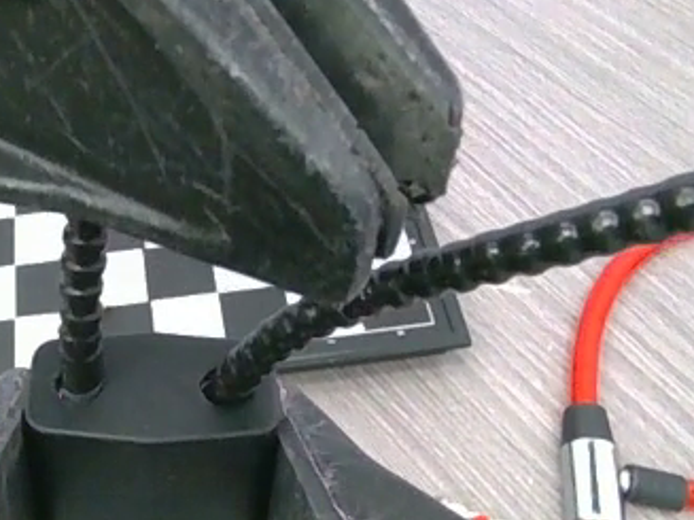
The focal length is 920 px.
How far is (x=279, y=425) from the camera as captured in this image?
0.122m

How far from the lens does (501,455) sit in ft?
1.519

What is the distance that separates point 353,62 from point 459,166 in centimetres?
50.8

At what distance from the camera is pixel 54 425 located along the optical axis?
118mm

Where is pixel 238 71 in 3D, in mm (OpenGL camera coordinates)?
(-8, 14, -67)

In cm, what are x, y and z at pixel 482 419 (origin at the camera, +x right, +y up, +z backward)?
(6.5, -8.0, -47.4)

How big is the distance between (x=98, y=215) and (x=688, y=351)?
0.471m

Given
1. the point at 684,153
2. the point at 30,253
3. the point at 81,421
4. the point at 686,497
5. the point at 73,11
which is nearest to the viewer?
the point at 73,11

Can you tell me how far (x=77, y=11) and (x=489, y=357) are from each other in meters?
0.442

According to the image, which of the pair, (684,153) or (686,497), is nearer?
(686,497)

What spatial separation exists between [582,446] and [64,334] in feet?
1.190

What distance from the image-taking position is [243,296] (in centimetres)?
48.5

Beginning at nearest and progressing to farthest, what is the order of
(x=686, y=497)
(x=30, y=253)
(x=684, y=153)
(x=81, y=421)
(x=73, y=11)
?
(x=73, y=11), (x=81, y=421), (x=686, y=497), (x=30, y=253), (x=684, y=153)

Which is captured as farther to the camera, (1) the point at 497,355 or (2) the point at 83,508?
(1) the point at 497,355

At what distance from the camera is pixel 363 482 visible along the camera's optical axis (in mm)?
99

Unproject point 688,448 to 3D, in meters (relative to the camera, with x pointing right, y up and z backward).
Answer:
(0.160, -0.091, -0.474)

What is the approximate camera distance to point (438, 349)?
0.478 m

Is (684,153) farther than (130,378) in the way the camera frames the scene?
Yes

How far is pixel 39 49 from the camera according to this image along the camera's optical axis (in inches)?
3.00

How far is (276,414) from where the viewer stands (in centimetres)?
12.6

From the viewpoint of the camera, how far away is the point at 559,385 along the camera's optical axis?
490mm
